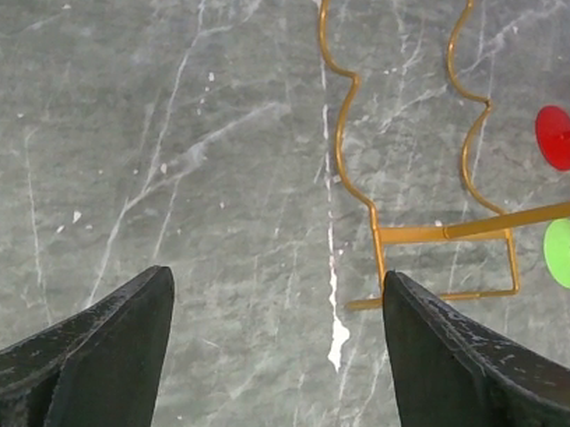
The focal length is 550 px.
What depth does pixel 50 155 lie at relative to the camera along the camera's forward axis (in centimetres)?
34.4

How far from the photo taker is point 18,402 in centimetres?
6.7

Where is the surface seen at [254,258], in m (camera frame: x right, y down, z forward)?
(-0.022, 0.033, 0.400)

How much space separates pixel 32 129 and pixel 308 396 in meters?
0.26

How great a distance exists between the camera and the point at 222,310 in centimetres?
38.1

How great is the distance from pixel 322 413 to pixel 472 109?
33.1 centimetres

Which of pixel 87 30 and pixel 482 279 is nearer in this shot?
pixel 87 30

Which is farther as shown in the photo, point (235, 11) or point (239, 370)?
point (235, 11)

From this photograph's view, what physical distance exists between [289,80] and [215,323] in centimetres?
20.2

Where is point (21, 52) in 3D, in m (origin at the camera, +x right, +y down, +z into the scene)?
(-0.169, -0.103, 0.346)

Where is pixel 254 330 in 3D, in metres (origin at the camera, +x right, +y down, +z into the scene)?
(-0.021, 0.083, 0.390)

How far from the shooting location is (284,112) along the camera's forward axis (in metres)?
0.43

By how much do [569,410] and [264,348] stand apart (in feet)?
1.12

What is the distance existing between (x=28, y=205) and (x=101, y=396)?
27.0 centimetres

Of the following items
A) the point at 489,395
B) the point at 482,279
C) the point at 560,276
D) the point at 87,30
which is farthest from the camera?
the point at 560,276

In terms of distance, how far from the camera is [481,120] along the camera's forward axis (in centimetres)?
53.1

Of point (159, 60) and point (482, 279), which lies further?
point (482, 279)

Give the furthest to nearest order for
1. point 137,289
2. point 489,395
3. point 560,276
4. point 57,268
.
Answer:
point 560,276, point 57,268, point 137,289, point 489,395

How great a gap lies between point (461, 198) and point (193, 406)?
0.31 metres

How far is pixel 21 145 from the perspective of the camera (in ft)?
1.10

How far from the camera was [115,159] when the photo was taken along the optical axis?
363mm

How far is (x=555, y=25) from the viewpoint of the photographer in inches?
25.33

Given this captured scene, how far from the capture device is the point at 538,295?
1.780ft
